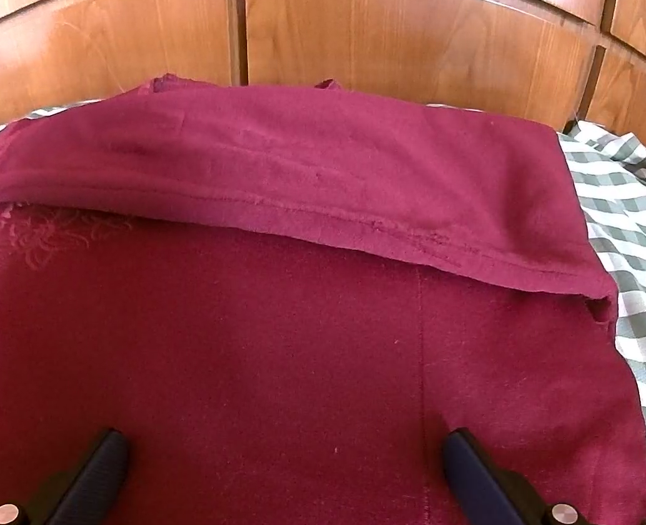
<question>Give me the depth of the point at (x=570, y=334).</question>
<answer>Depth: 13.5 centimeters.</answer>
<question>At which pixel can you see the dark red garment, and how far away, in centimetres? If it isn't there, say can't see it.</question>
<answer>(x=273, y=348), 12.1 centimeters</answer>
<question>How far is the point at (x=82, y=285) from where the picture was taken?</question>
<answer>Roughly 13.1 centimeters.</answer>
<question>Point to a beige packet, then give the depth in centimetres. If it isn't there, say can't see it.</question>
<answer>can't see it</answer>
